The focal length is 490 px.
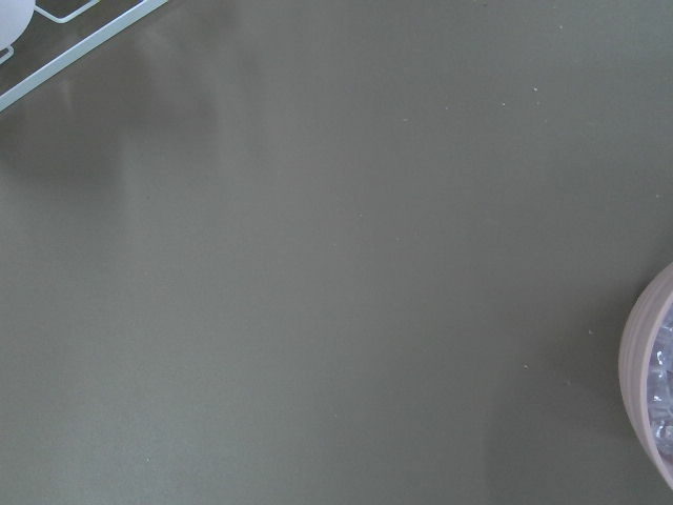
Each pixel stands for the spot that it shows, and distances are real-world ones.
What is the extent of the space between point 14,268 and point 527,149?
0.42 meters

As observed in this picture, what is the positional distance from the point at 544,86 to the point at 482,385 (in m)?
0.23

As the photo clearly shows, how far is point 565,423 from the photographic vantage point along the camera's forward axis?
376 millimetres

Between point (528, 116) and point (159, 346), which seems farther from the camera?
point (159, 346)

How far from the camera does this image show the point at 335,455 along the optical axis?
1.281ft

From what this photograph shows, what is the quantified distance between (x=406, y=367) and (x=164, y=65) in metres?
0.31

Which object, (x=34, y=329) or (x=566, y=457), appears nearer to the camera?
(x=566, y=457)

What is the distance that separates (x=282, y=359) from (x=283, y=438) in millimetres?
64

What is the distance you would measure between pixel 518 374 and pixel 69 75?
42.9 cm

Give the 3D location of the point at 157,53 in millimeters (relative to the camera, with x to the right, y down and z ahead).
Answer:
(-143, -161, 390)

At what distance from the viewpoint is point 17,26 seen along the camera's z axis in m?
0.32

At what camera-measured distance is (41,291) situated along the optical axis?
1.327 feet

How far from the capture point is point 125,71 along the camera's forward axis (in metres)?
0.39

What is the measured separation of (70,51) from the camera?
38.6cm

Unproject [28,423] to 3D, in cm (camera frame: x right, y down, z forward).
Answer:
(-25.9, 14.2, 41.0)

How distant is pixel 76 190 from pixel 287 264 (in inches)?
7.25

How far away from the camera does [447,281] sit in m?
0.38

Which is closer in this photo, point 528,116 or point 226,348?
point 528,116

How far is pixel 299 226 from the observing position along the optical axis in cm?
38.6

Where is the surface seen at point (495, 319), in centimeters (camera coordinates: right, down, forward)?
(12.2, 4.9, 37.7)

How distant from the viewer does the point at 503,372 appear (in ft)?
1.24
